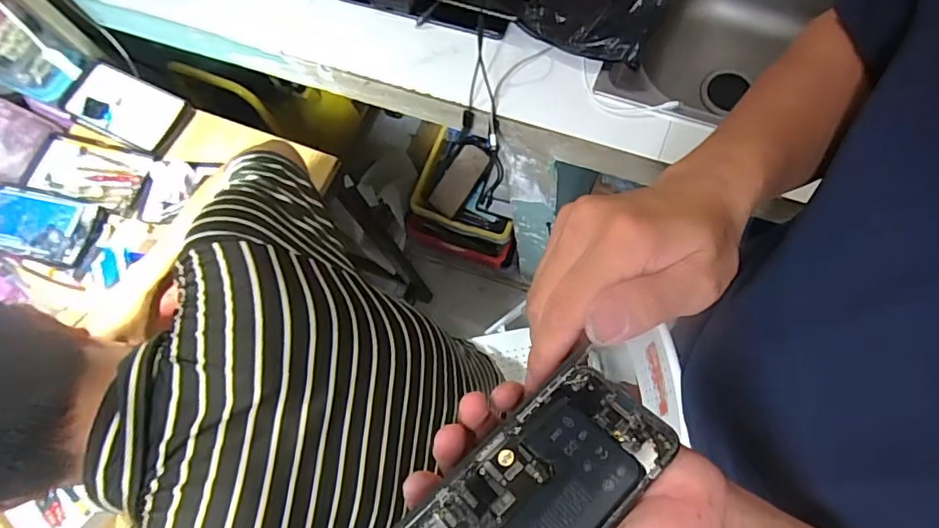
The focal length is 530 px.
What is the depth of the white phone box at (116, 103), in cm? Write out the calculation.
Edge pixels: (76, 84), (172, 132)
Physical size ~ 17.1 cm
Apparent size = sqrt((172 - 76)**2 + (132 - 84)**2) = 107 px
Depth = focal length * physical size / apparent size = 530 * 17.1 / 107 = 84.7 cm
